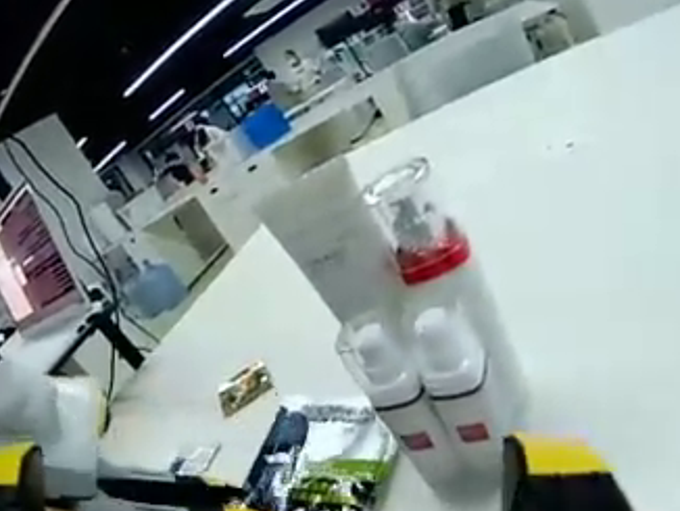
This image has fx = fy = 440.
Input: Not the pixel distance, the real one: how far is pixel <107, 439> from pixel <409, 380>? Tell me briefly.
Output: 0.501 m
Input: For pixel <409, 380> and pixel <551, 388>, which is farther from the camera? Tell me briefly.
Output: Pixel <551, 388> is further away.
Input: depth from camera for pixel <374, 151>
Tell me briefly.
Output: Roughly 1.068 m from the viewpoint.
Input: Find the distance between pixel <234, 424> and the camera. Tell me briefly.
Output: 0.400 m, roughly.
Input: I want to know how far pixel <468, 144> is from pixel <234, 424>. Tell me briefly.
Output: About 0.583 m apart.
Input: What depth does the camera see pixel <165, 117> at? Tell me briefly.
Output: That's 4.811 m.
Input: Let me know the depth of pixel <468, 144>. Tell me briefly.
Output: Approximately 0.725 m.
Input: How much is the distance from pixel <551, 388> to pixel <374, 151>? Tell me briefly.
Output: About 0.890 m, straight-line.
